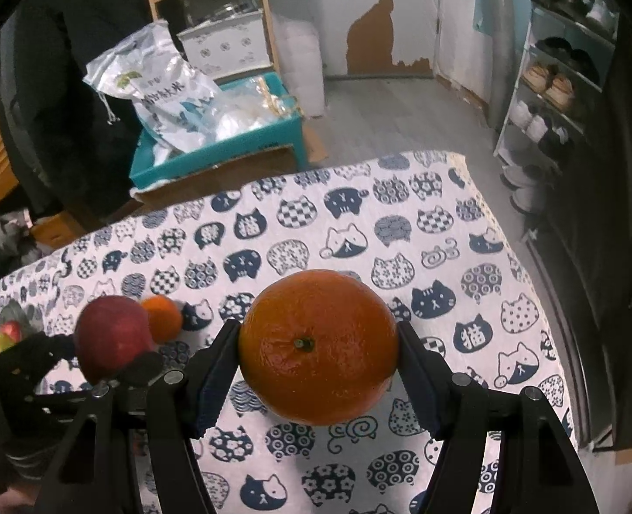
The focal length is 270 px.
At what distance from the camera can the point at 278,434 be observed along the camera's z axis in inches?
7.31

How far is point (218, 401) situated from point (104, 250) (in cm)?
34.0

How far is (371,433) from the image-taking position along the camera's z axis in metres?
0.178

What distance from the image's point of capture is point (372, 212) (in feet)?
0.917

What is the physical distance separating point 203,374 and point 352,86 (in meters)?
1.581

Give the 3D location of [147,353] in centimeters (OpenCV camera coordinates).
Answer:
(-11.1, 6.3, 14.4)

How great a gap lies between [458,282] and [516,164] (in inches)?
37.87

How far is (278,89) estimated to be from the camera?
548mm

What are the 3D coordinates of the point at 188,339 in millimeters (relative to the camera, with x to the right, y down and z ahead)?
(-128, 83, 238)

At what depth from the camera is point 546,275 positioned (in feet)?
1.892

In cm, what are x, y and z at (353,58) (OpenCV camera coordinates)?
(21.6, -113.9, 122.9)

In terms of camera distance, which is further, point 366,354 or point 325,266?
point 325,266

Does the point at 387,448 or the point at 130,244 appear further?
the point at 130,244

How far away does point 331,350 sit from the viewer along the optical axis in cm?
8.5

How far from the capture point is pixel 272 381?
8.6cm

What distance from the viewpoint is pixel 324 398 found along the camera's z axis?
0.274ft

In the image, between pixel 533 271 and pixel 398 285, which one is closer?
pixel 398 285

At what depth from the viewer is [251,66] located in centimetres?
55.9

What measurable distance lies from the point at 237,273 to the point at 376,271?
0.458ft

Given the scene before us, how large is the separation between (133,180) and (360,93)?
122.9 centimetres

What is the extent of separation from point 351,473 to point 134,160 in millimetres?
609

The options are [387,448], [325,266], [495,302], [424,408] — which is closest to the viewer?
[424,408]

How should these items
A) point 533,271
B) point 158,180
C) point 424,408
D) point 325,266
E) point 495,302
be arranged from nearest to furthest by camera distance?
point 424,408
point 495,302
point 325,266
point 158,180
point 533,271
